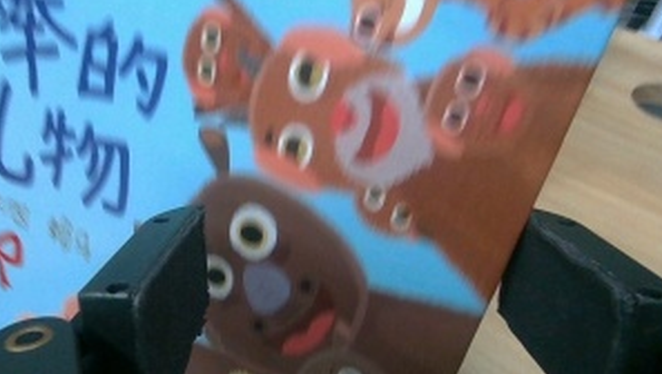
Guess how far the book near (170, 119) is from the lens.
The book near (170, 119) is at a depth of 93 millimeters.
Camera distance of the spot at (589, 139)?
In this image, the depth of the spot at (589, 139) is roughly 310 millimeters.
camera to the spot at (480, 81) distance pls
The spot at (480, 81) sits 77 millimeters from the camera.
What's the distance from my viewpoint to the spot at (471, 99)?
In camera coordinates, the spot at (471, 99) has a depth of 78 millimeters.
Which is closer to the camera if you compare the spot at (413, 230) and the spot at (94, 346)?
Between the spot at (94, 346) and the spot at (413, 230), the nearer to the camera turns out to be the spot at (94, 346).
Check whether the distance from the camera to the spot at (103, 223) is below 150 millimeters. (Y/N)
Y
